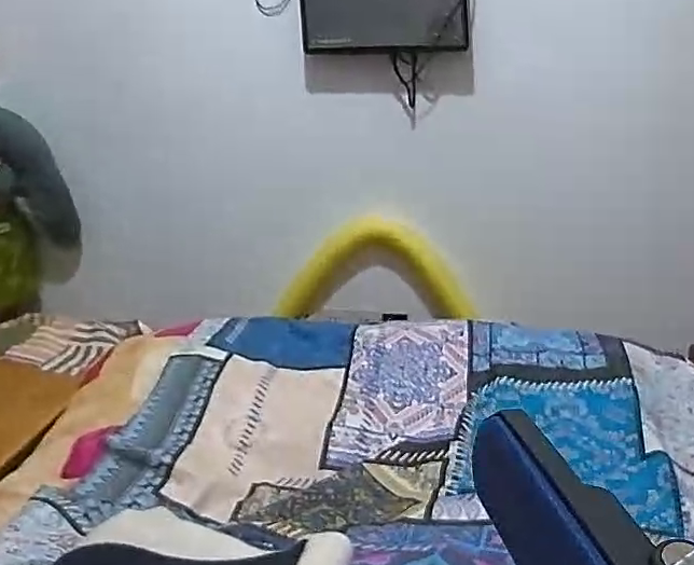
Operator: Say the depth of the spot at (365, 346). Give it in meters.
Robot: 0.94
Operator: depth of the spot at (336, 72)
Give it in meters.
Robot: 1.60
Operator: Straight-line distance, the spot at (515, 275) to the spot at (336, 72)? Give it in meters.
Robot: 0.68
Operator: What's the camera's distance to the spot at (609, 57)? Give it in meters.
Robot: 1.49
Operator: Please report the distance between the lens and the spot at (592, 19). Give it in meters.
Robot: 1.47
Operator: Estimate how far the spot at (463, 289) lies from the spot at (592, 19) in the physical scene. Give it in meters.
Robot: 0.75
